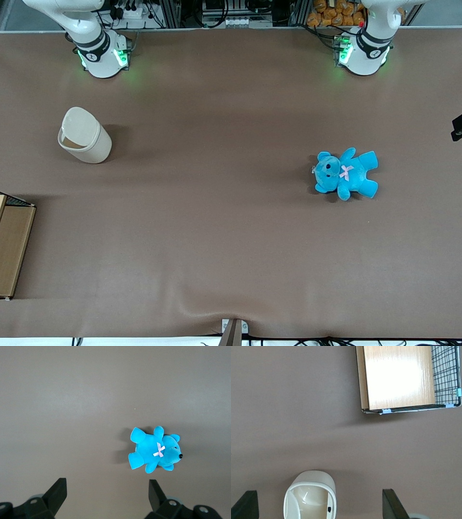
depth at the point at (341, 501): 68.2 cm
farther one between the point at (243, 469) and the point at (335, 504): The point at (243, 469)
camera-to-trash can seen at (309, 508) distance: 62.7 cm
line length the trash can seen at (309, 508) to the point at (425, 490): 36.3 cm
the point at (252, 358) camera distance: 61.9 cm
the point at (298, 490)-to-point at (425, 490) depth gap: 10.6 cm
